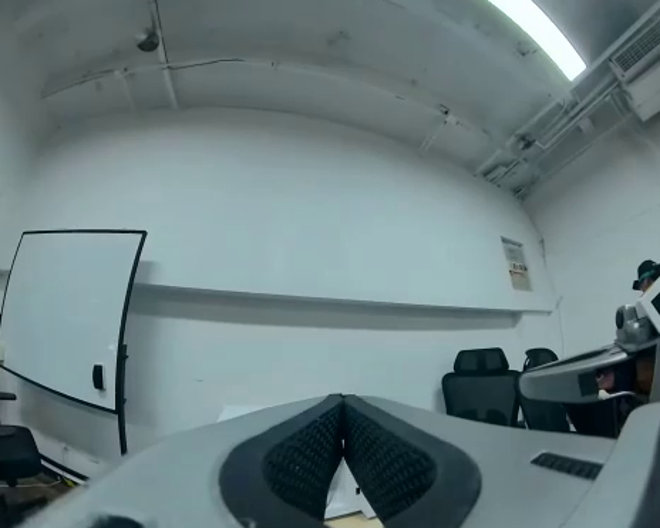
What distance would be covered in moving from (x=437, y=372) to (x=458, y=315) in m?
0.48

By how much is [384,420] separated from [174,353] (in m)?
1.36

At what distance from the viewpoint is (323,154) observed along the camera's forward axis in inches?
61.86

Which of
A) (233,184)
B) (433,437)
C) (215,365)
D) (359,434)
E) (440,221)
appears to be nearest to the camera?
(433,437)

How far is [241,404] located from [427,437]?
50.10 inches

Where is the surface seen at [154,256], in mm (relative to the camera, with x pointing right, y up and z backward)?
(-990, 65, -1035)

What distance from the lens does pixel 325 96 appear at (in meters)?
1.54

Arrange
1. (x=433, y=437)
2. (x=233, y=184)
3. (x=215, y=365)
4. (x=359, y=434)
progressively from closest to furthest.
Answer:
(x=433, y=437) → (x=359, y=434) → (x=215, y=365) → (x=233, y=184)

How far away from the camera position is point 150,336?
99.1 centimetres

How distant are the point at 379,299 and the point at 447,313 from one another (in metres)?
0.65

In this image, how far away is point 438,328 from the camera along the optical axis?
139.3 centimetres

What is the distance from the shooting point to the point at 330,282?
3.948ft

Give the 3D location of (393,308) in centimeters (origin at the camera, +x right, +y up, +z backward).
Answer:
(41.8, -28.7, -135.6)

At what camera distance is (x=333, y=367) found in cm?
115.7

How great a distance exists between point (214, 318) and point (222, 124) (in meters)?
1.48

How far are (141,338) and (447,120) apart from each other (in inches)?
106.67

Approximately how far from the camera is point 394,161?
1738mm

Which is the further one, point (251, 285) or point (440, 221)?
point (440, 221)

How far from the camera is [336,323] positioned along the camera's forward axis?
1260 millimetres

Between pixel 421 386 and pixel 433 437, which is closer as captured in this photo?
pixel 433 437

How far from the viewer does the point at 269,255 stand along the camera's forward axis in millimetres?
1185

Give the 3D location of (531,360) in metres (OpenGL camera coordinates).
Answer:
(1.109, -0.500, -0.828)

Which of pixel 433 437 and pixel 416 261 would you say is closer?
pixel 433 437
